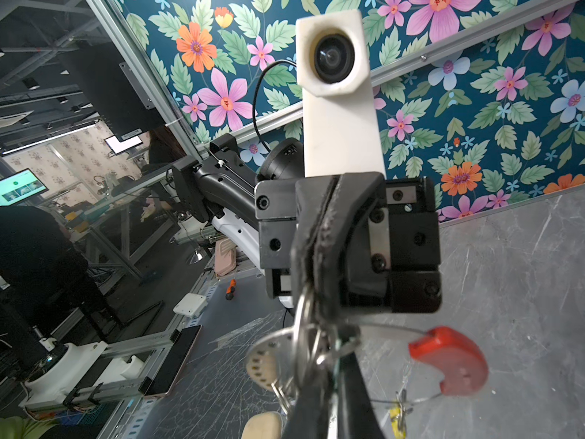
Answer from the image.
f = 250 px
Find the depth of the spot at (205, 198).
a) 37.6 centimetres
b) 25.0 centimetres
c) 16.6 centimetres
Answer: a
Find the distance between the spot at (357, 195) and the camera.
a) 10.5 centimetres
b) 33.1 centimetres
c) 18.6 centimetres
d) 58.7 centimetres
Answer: a
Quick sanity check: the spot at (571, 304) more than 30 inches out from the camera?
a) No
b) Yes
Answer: a
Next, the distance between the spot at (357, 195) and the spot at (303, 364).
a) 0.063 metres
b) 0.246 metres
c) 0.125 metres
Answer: a
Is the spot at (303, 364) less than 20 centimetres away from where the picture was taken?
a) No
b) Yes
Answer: b
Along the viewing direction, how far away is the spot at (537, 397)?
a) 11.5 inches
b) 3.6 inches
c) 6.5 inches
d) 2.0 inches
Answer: a
